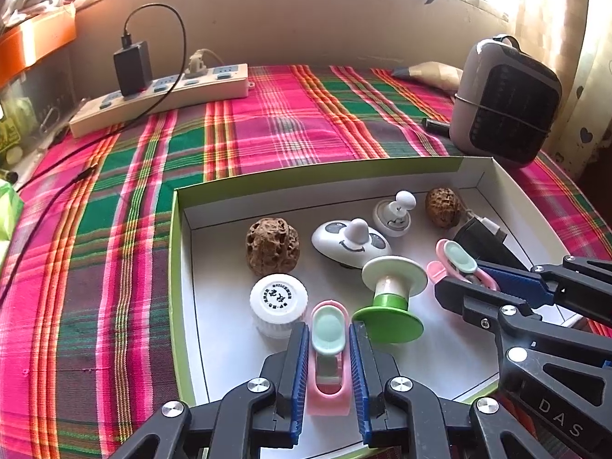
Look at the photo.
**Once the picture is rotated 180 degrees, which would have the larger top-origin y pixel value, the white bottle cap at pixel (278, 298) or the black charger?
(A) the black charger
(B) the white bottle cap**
A

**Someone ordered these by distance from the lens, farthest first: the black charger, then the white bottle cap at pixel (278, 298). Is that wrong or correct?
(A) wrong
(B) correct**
B

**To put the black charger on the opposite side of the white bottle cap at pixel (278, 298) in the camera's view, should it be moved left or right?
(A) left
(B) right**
B

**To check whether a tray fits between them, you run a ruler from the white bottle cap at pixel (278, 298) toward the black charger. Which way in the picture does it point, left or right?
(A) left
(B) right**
A

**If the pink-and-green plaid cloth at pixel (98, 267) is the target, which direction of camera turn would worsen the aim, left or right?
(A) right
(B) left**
A

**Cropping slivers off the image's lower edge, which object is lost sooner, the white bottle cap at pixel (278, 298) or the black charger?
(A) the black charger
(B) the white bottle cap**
B

